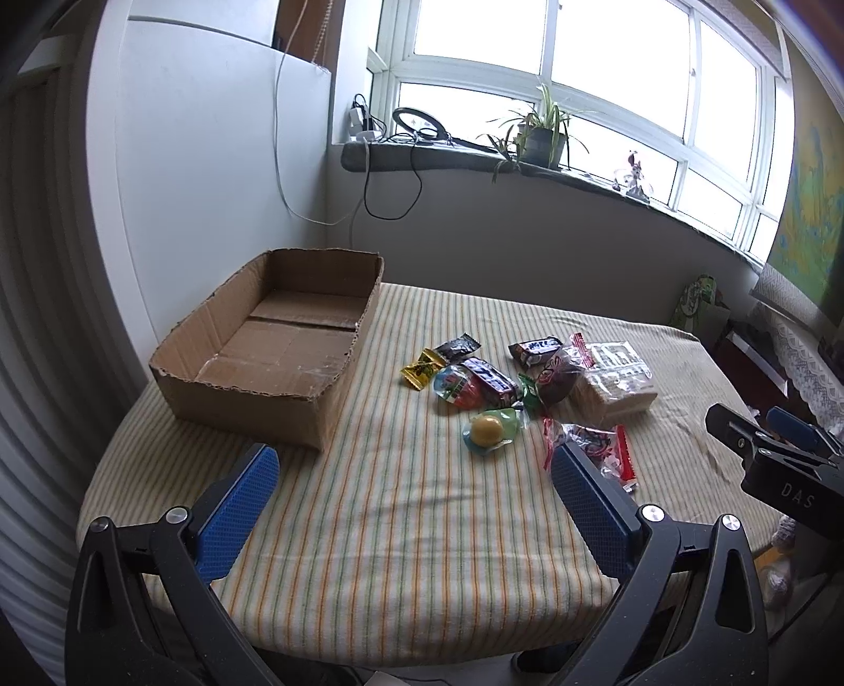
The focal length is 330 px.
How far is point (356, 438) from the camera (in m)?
0.249
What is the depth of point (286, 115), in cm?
43.8
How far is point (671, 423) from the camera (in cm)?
28.6
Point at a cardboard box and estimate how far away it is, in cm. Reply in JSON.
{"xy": [259, 363], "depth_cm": 30.0}
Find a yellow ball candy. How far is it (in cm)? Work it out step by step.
Pixel: (485, 429)
Endpoints: (469, 430), (504, 430)
Span in pixels = 504 - 469 = 35 px
Real span ~ 2.8 cm
Distance from the camera = focal length * real span / span in pixels = 330 * 2.8 / 35 = 26.4 cm
